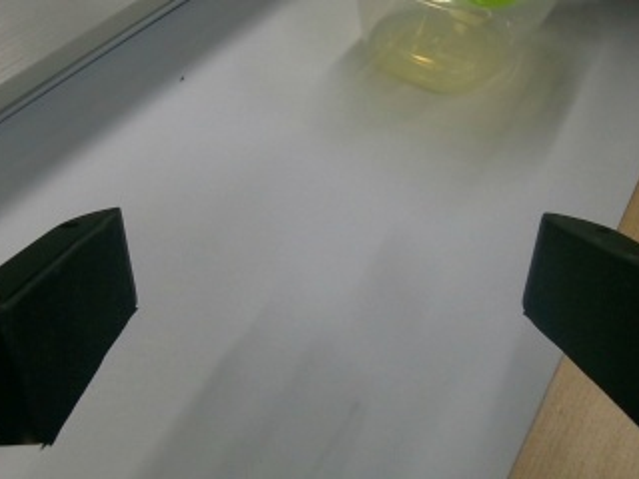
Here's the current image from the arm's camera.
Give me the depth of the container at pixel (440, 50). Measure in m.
0.224
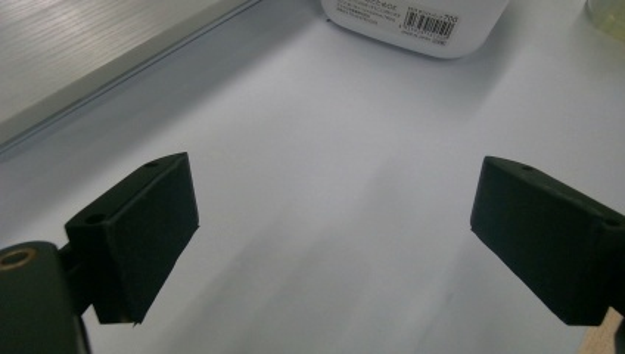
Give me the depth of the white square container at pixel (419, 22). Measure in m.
0.178
